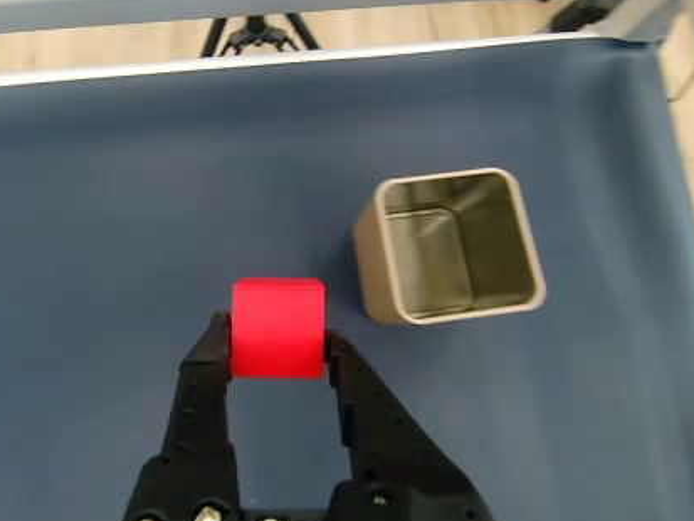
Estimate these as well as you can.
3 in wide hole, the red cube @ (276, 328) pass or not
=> Yes
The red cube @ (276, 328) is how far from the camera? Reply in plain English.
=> Its depth is about 5.5 in.
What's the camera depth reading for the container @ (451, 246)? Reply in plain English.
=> Roughly 11.3 in.
